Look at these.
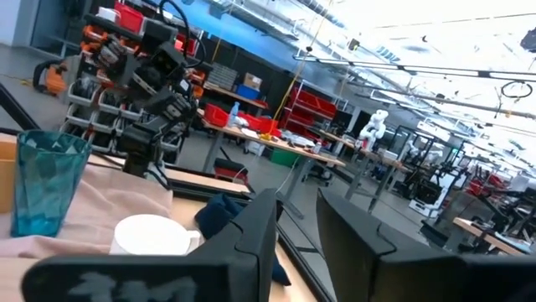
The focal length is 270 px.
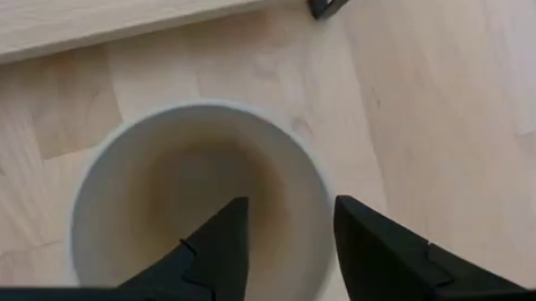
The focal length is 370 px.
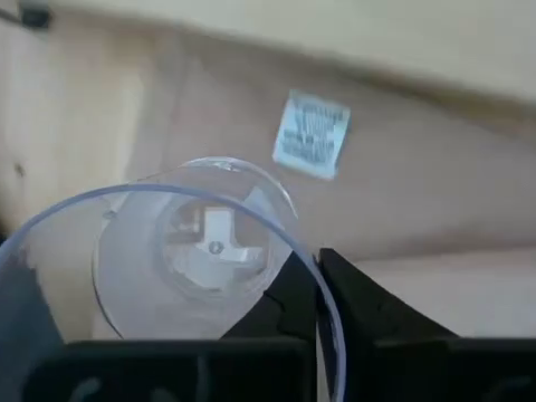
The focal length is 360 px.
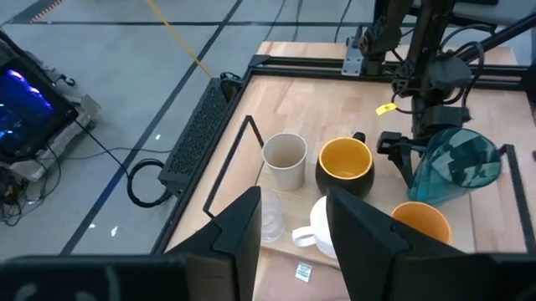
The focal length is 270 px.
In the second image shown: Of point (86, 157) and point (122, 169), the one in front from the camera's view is point (122, 169).
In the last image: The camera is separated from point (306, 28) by 2.463 metres.
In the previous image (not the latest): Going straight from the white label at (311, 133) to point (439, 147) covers 0.052 metres.
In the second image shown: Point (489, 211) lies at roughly 0.237 metres from the camera.
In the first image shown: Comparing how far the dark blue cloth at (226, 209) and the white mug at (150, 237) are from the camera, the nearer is the white mug.
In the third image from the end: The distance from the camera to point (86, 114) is 0.205 metres.
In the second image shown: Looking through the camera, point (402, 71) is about 0.230 metres away.
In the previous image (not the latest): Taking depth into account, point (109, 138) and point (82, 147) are 0.013 metres apart.
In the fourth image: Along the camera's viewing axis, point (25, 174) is 1.724 metres out.
